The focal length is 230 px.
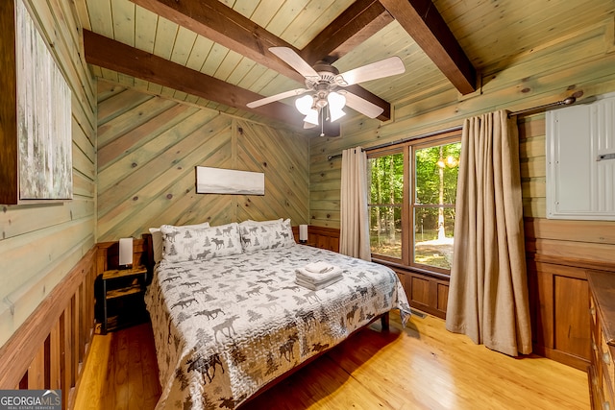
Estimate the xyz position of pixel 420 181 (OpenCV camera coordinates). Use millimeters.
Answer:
(1402, -286, 2848)

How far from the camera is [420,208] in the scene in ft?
9.29

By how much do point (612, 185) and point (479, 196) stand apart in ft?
2.52

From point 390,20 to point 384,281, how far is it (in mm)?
1964

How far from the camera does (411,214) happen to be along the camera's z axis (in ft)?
9.34

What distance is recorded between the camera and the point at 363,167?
3213 mm

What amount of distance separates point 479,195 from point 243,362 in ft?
7.68

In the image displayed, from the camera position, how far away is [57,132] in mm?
1104

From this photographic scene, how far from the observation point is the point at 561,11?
1.57 metres

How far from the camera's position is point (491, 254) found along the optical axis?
204 cm

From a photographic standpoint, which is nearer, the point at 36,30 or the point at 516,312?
the point at 36,30

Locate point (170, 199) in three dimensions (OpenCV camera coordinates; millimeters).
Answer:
(-1696, -71, 2842)

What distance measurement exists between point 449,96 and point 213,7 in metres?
2.33

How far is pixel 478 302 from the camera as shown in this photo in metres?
2.12

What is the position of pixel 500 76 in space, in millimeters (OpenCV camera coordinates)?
(1787, -1194, 2127)

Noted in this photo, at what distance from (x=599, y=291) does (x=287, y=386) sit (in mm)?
1970

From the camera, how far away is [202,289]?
5.48 feet

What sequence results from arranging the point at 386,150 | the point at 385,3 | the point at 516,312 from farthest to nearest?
the point at 386,150, the point at 516,312, the point at 385,3

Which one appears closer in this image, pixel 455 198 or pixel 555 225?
pixel 555 225

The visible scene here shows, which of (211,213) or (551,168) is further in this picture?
(211,213)

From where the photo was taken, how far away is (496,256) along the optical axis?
206cm

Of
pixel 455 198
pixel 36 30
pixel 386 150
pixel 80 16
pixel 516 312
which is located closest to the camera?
pixel 36 30

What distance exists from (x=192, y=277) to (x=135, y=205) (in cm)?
135
